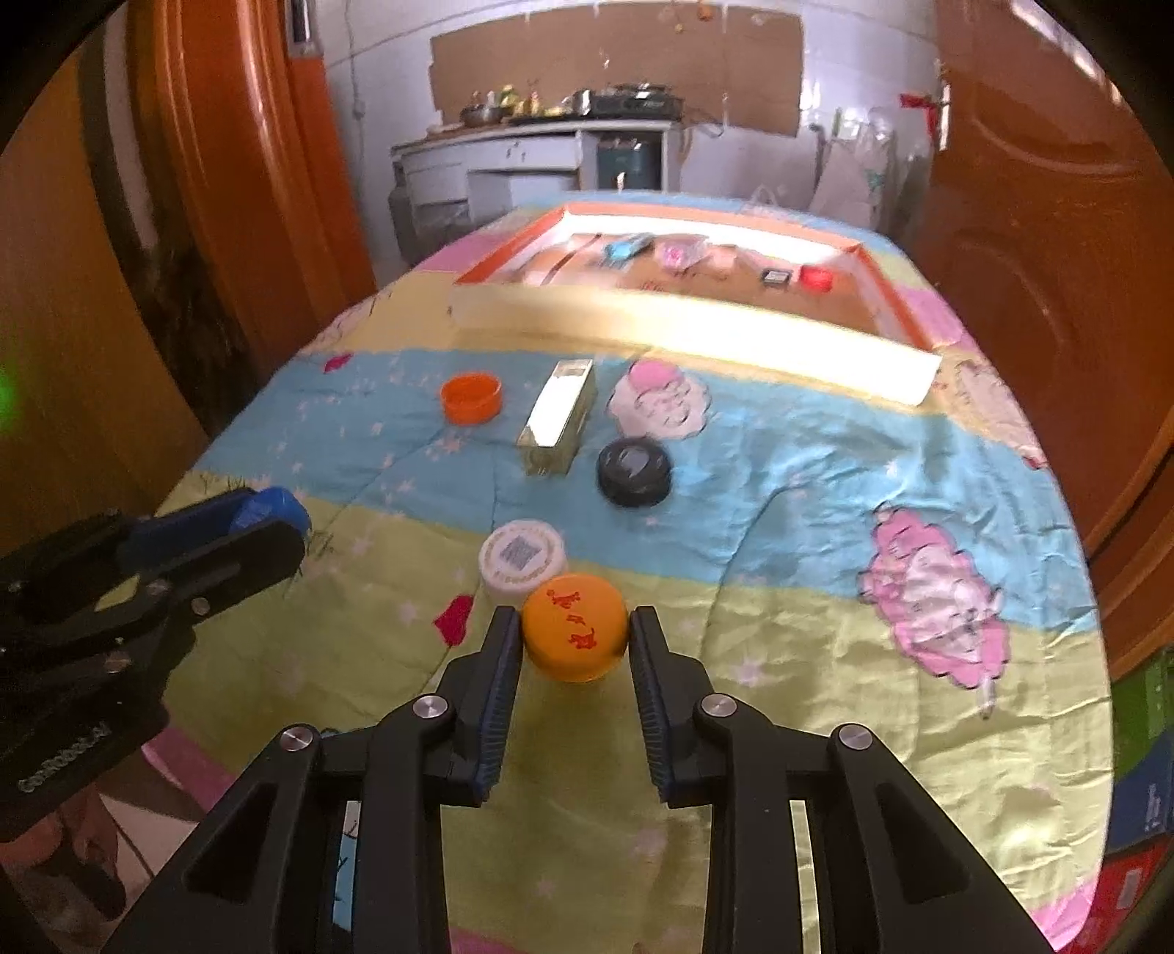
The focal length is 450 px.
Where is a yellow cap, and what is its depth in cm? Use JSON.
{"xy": [575, 635], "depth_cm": 11.5}
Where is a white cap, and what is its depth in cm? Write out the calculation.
Position in the image: (522, 556)
Edges: (484, 586), (555, 530)
Span in pixels = sqrt((555 - 484)**2 + (586 - 530)**2) = 90 px
Real span ~ 3.1 cm
Distance = focal length * real span / span in pixels = 450 * 3.1 / 90 = 15.5 cm
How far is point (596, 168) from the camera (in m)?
1.435
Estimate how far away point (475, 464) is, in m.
0.196
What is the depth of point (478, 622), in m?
0.146
